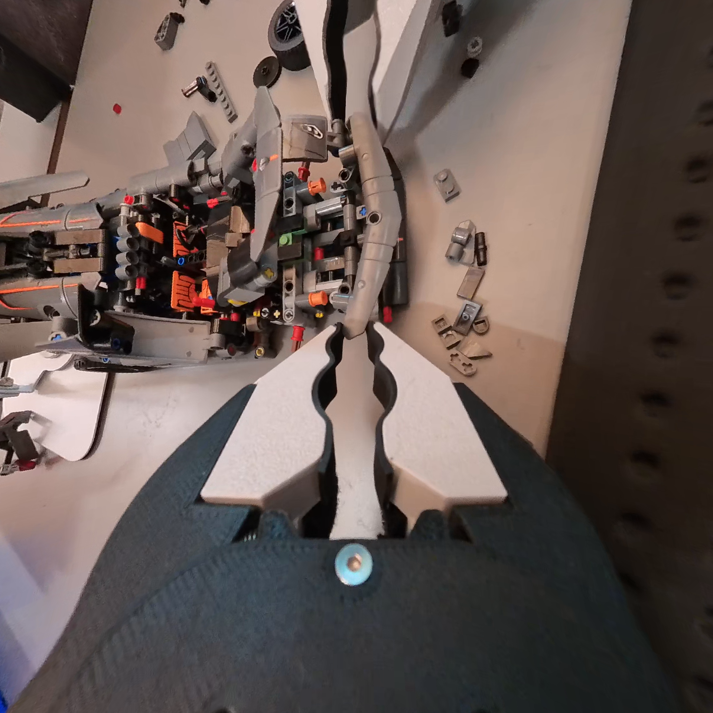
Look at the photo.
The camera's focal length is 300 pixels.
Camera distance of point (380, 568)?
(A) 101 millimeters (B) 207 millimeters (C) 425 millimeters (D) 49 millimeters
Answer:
D
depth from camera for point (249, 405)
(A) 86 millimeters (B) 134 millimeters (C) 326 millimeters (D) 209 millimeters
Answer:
A
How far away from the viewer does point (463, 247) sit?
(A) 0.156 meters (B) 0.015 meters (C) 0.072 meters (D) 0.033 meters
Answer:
A
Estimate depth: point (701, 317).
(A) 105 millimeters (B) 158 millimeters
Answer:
A
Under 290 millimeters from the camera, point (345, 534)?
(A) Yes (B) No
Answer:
A
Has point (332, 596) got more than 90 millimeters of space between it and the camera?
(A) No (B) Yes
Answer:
A
